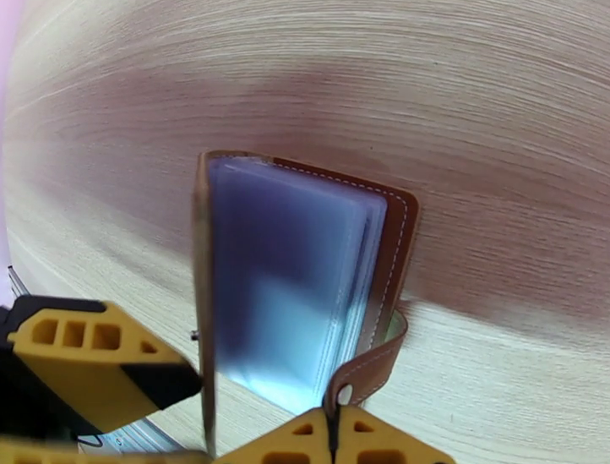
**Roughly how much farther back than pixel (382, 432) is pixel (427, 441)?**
5.8cm

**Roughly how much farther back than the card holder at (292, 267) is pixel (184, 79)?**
4.0cm

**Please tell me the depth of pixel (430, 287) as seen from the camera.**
11.6cm

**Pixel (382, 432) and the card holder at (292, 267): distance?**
5.8cm

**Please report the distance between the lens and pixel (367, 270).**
10.9cm

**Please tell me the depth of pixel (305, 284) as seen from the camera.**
11.2cm

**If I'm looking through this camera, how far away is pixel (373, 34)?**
10.6cm

